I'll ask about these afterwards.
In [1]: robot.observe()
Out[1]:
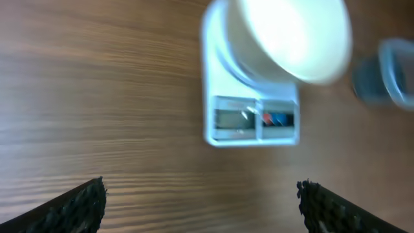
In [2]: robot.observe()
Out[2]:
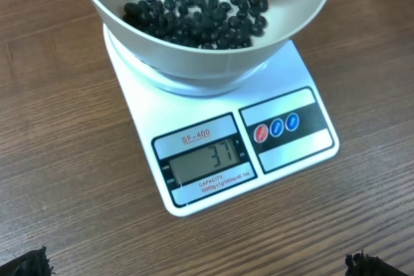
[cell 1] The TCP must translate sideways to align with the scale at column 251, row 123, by 2.4 in right.
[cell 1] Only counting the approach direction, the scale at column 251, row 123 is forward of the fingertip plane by 7.1 in.
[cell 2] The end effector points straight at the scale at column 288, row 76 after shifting 2.6 in right and 0.5 in up.
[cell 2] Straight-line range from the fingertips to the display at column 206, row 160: 6.1 in.
